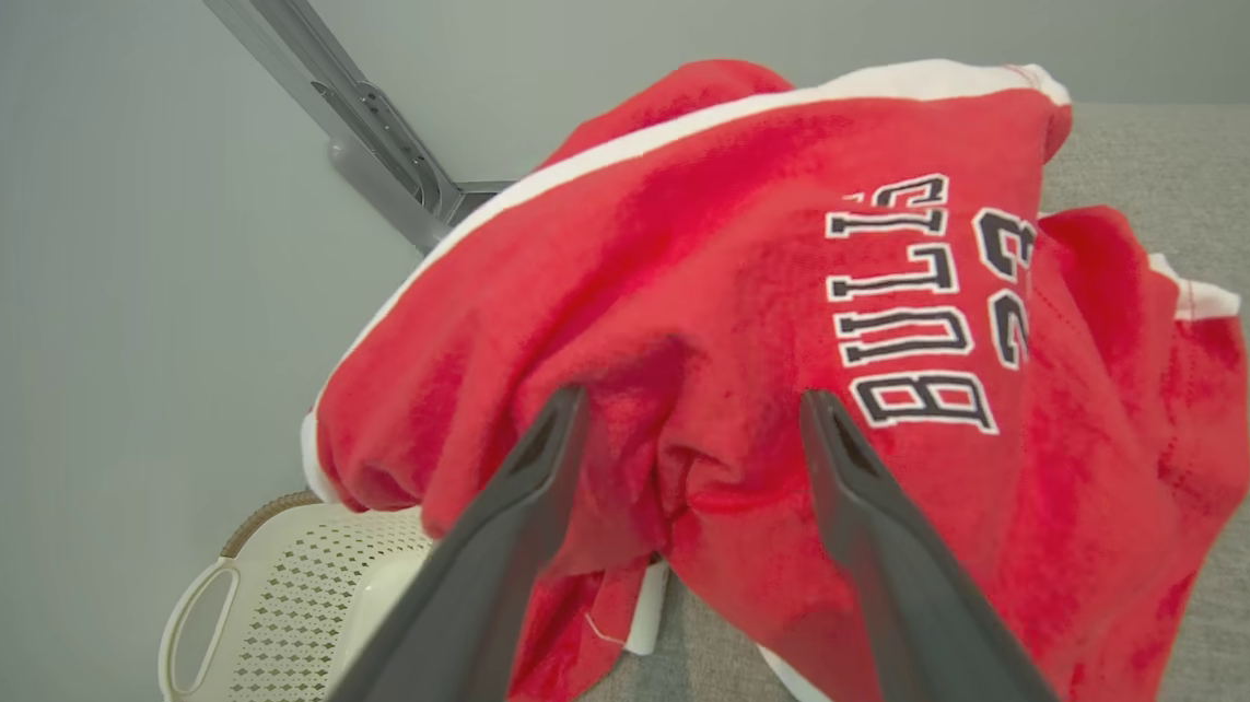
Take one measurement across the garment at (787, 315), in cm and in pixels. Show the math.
Physical size ≈ 13.3 cm
Opposite edges: (759, 644), (807, 90)
Size in the image = √((807 - 759)² + (644 - 90)²) = 556 px
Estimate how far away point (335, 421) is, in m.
0.136
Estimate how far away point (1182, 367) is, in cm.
12.6
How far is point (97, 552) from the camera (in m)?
0.396
